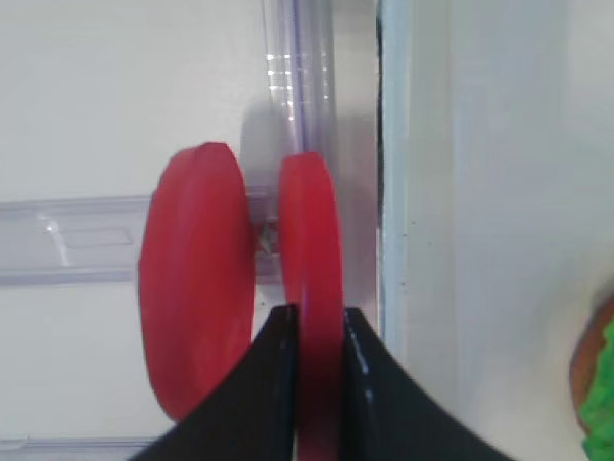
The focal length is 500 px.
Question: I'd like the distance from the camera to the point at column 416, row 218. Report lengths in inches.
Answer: Around 7.1 inches.

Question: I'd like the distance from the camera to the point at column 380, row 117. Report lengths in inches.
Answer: Around 6.7 inches.

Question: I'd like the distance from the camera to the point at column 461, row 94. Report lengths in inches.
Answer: Around 6.4 inches.

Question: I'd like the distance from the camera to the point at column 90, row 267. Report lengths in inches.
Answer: Around 8.1 inches.

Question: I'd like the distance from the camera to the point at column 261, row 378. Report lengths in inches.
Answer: Around 3.4 inches.

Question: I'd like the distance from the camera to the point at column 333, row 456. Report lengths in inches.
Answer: Around 3.9 inches.

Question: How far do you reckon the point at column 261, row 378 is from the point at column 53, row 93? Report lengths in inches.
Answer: Around 5.8 inches.

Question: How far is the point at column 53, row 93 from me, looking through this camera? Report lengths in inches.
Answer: Around 7.1 inches.

